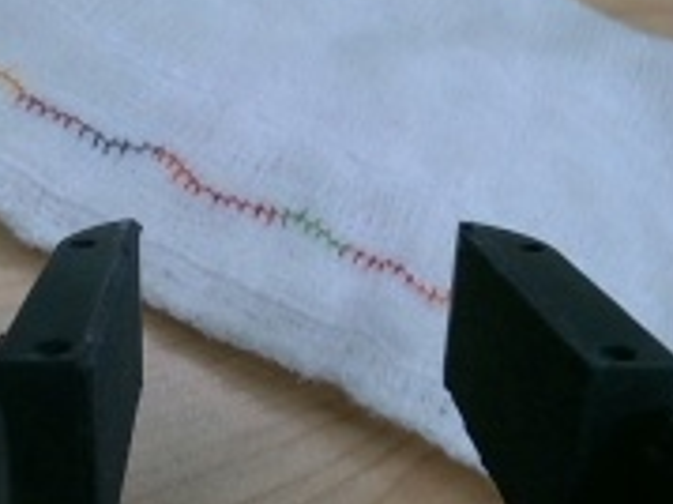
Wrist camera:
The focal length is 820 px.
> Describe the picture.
A white cloth with a line of colourful stitching lies on a wooden surface, seen between two black gripper fingers.
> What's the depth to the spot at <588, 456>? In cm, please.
7.6cm
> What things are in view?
A white cloth with multicoloured stitching, a wooden surface and two black gripper fingers are in view.
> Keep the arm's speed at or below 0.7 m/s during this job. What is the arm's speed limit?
The arm's speed limit is 0.7 m/s.
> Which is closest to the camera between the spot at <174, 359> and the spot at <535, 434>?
The spot at <535, 434>
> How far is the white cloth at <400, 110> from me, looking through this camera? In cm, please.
18.6cm
